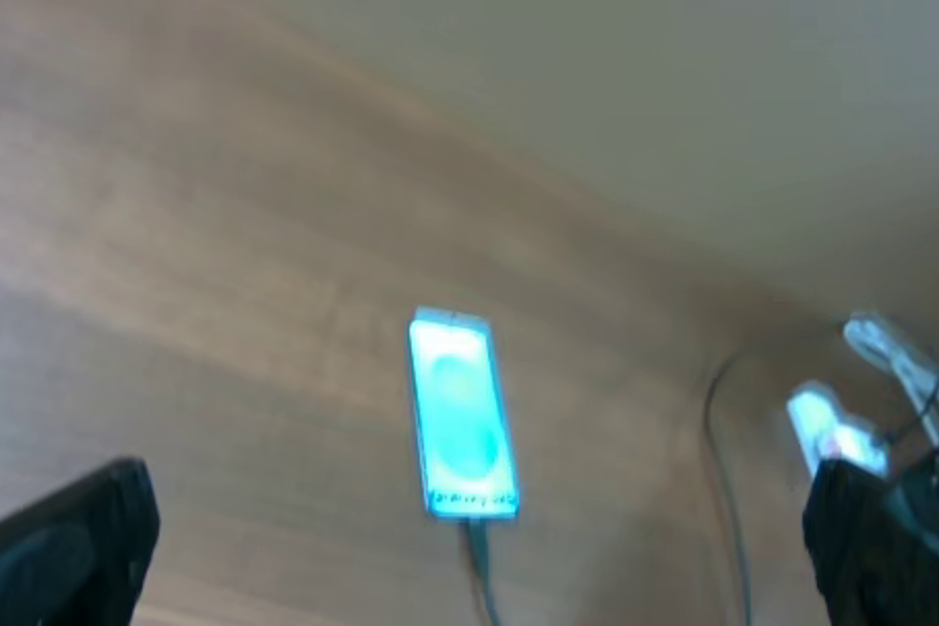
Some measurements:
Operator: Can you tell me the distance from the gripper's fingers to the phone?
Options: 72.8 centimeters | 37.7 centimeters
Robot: 37.7 centimeters
